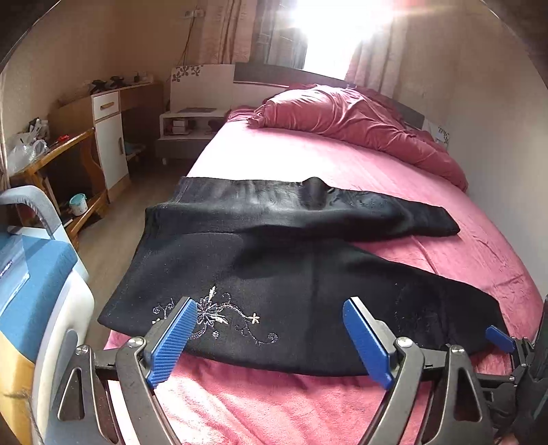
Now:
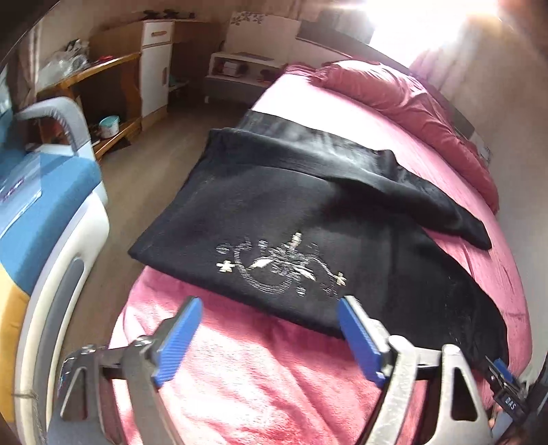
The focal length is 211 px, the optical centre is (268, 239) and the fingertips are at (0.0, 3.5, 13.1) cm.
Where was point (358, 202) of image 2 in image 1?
[272, 243]
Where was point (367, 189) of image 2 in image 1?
[279, 230]
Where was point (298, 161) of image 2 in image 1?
[214, 222]
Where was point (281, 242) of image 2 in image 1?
[200, 297]
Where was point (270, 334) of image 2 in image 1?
[198, 370]
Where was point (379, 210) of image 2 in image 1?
[297, 244]
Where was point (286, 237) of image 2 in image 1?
[205, 292]
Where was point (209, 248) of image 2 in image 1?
[150, 310]
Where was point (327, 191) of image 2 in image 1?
[238, 244]
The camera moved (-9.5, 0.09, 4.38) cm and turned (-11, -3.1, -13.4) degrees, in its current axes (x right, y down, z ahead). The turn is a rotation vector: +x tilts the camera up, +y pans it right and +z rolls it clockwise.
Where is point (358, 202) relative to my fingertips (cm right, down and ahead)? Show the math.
Same point in image 1: (272, 243)
Lens distortion: too large to triangulate
Depth ≈ 26.8 cm
Right of the camera ≈ 12.3 cm
Down from the camera ≈ -5.1 cm
From the fingertips = (right, down, depth) - fingertips = (12.3, -5.1, 26.8) - (0.0, 3.5, 13.1) = (12.3, -8.6, 13.7) cm
Between the fingers? no
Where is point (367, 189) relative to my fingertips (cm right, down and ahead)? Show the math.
Same point in image 1: (279, 230)
Lens distortion: too large to triangulate
Depth ≈ 26.7 cm
Right of the camera ≈ 13.8 cm
Down from the camera ≈ -6.9 cm
From the fingertips = (right, down, depth) - fingertips = (13.8, -6.9, 26.7) - (0.0, 3.5, 13.1) = (13.8, -10.4, 13.6) cm
Between the fingers? no
